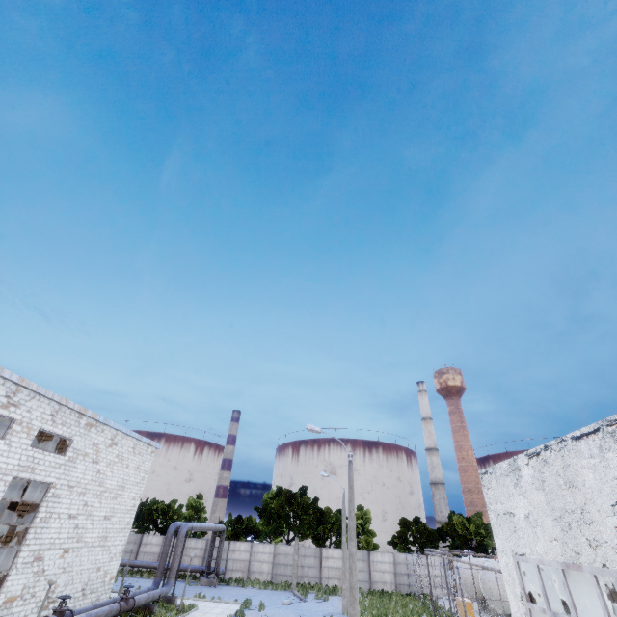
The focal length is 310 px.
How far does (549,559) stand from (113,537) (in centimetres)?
2876

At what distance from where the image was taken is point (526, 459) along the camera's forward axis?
10.0 metres

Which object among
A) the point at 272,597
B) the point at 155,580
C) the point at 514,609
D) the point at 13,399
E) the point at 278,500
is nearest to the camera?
the point at 514,609

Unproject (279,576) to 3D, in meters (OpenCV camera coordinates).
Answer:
(-3.50, 31.98, 36.75)

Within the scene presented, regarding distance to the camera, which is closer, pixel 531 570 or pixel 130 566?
pixel 531 570

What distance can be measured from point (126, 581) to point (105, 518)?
15.3 meters

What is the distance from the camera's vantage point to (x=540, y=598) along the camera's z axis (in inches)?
430

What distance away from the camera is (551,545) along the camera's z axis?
887cm

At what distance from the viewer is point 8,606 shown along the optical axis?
53.5 feet

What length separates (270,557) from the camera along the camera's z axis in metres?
37.9

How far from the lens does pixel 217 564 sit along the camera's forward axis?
34.0 m

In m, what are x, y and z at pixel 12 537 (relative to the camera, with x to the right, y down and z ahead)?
(-17.39, 13.43, 18.09)

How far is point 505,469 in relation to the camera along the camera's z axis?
37.1ft

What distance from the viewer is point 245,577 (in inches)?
1454

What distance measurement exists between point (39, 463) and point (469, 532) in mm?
47820

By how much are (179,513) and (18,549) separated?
118ft

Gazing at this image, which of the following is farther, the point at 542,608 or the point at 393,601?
the point at 393,601

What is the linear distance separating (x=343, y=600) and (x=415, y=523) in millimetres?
20491

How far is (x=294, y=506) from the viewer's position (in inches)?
1608

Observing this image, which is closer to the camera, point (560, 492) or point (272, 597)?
point (560, 492)

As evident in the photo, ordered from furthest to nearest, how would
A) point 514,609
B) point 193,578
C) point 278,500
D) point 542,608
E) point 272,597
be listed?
point 278,500
point 193,578
point 272,597
point 514,609
point 542,608

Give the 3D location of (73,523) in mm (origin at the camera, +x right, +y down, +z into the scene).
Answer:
(-15504, 14231, 20375)

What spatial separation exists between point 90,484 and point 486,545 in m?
45.0
